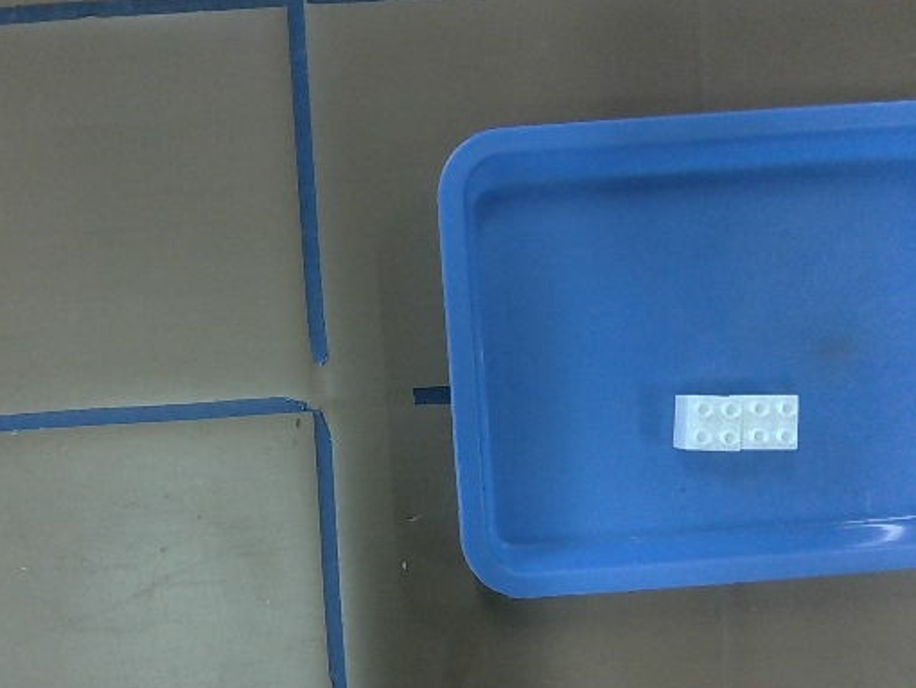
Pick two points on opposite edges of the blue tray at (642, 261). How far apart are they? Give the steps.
Real size: about 26.3 cm
Edge pixels: (674, 117), (705, 583)
Size in the image = sqrt((705 - 674)^2 + (583 - 117)^2) = 467 px
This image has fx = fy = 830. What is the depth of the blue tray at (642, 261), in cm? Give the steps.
Depth = focal length * real size / size in the image = 830 * 26.3 / 467 = 46.7 cm
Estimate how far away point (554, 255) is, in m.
0.496
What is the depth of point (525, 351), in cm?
49.9
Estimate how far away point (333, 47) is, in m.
0.494
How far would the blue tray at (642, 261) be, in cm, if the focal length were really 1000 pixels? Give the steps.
Depth = focal length * real size / size in the image = 1000 * 26.3 / 467 = 56.3 cm
